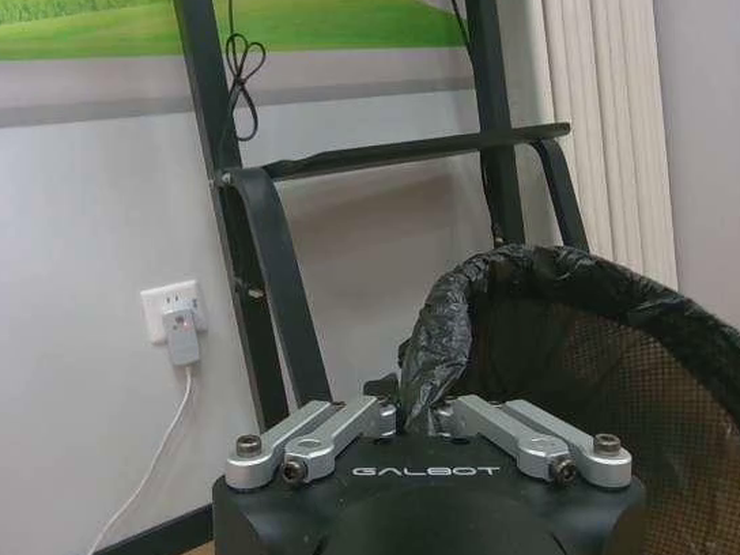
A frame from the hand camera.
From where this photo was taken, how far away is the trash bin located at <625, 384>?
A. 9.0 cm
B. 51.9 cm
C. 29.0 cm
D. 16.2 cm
C
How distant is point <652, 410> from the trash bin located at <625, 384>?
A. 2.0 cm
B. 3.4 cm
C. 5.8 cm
A
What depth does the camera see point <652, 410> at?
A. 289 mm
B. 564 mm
A
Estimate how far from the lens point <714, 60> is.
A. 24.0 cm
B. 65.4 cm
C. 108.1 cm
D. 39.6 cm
C
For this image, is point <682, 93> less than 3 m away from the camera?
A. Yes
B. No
A
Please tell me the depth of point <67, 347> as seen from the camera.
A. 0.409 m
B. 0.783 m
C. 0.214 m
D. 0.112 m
B
